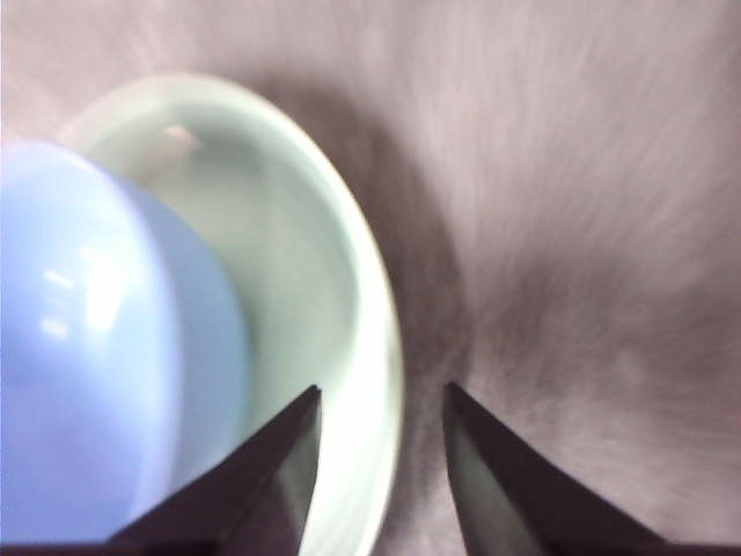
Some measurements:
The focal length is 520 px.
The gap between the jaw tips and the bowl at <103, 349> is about 12.3 cm.
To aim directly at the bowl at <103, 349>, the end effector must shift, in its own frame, down.
